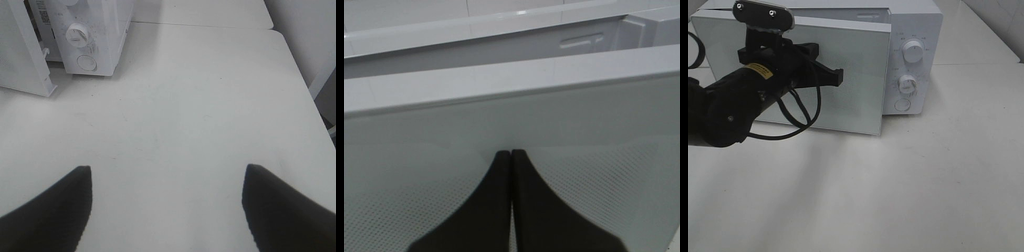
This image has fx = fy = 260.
**Question:** Should you shift left or right to be lined up with the microwave at (105, 31)? Tell me briefly.
**Answer:** My answer: left.

